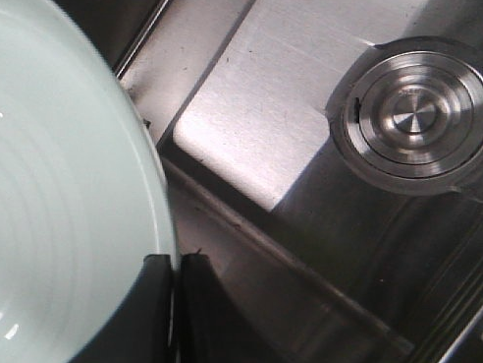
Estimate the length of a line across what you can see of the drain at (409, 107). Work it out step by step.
True size ≈ 14.5 cm
Endpoints: (406, 40), (413, 193)
Size in the image = sqrt((413 - 406)^2 + (193 - 40)^2) = 153 px
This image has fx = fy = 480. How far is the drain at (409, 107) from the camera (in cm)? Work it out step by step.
Depth = focal length * true size / size in the image = 480 * 14.5 / 153 = 45.5 cm
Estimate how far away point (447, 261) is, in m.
0.421
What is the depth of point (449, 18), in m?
0.450
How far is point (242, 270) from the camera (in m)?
0.485
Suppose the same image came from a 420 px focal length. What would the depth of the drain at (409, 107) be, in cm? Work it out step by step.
Depth = focal length * true size / size in the image = 420 * 14.5 / 153 = 39.8 cm
